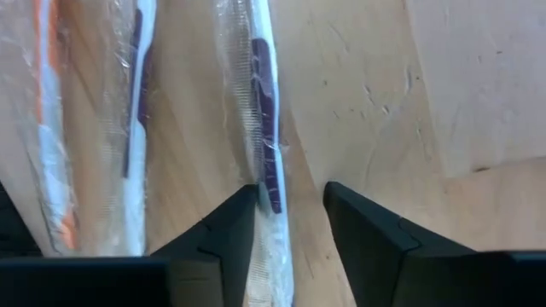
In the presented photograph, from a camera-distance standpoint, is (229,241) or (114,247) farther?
(114,247)

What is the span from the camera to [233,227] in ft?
0.23

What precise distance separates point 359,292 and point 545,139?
0.07m

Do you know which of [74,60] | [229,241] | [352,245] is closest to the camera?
[229,241]

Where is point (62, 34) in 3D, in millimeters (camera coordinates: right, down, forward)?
(-80, -44, 105)

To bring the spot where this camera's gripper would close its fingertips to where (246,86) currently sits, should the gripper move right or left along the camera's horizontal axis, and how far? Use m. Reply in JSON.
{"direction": "left", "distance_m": 0.019}

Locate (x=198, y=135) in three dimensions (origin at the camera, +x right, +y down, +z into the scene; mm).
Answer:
(-27, -6, 103)

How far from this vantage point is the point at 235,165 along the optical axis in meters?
0.10

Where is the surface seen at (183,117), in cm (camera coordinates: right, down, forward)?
(-3.2, -1.2, 10.2)

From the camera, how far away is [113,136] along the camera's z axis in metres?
0.11

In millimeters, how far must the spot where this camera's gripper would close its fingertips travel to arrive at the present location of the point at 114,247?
80

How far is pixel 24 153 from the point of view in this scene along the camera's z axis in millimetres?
115

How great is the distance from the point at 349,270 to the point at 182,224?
0.07 metres

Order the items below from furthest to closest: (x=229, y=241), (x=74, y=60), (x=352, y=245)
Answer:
1. (x=74, y=60)
2. (x=352, y=245)
3. (x=229, y=241)

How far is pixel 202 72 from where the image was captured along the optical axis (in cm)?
9.7

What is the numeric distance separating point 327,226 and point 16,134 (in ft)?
0.43

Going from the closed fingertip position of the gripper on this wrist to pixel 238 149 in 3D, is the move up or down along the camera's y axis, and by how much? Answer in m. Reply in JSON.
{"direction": "up", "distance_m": 0.019}

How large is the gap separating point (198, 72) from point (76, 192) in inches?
3.00

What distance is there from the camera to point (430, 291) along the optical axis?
0.171ft

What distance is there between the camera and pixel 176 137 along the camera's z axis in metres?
0.10

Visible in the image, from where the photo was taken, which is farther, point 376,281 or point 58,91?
point 58,91

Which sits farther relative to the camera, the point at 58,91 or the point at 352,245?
the point at 58,91

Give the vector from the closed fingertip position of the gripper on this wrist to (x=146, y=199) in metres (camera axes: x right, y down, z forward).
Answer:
(-0.061, 0.001, 0.003)

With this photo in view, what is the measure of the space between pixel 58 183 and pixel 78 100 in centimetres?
3.8

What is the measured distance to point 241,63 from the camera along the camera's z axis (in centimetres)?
9.4

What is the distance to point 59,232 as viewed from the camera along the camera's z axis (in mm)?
120

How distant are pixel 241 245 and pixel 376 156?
5.1 cm
